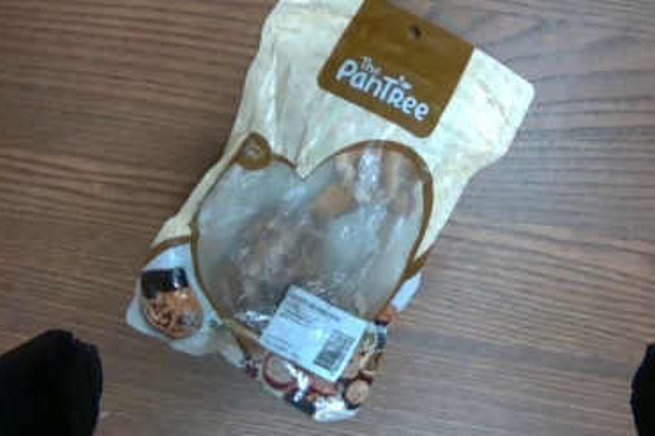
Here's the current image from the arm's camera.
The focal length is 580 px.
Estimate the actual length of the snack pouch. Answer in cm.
21.8
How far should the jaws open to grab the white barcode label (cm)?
4.8
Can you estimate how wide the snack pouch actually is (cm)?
13.1
